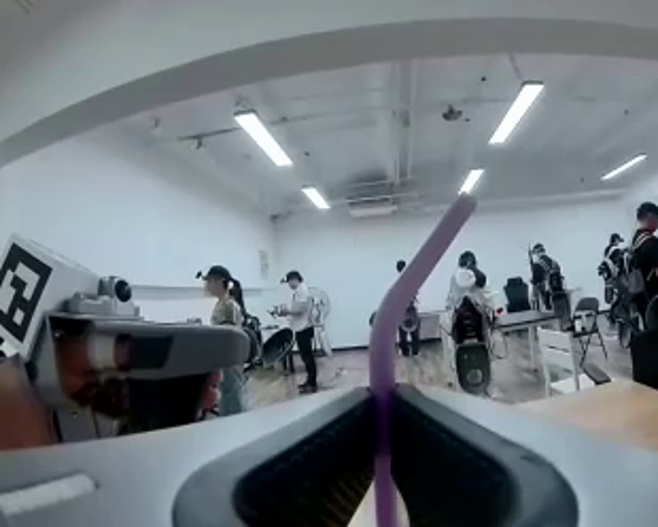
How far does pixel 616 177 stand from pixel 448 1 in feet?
22.23

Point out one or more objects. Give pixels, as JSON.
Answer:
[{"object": "straw", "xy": [387, 419]}]

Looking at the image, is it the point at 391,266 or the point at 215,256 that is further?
the point at 391,266

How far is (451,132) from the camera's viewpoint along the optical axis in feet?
15.09

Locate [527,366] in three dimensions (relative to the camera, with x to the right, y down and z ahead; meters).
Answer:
(2.611, 1.459, 3.712)

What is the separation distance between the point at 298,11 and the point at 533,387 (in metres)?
3.86

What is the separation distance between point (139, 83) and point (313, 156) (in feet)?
13.12

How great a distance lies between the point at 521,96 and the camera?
2350mm

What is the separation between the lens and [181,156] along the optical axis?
4.06 meters

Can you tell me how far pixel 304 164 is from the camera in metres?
5.29

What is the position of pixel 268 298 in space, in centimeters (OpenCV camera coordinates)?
(-119.3, 69.1, 638.0)

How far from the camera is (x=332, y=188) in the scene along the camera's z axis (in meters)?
6.00

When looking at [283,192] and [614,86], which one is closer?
[614,86]

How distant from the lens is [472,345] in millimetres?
2659

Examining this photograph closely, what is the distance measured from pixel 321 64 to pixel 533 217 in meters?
5.87

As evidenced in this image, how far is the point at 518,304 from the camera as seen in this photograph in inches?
222.33

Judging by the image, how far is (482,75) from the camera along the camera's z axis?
3218 millimetres

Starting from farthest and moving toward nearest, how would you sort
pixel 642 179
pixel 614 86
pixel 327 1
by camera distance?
pixel 642 179 > pixel 614 86 > pixel 327 1
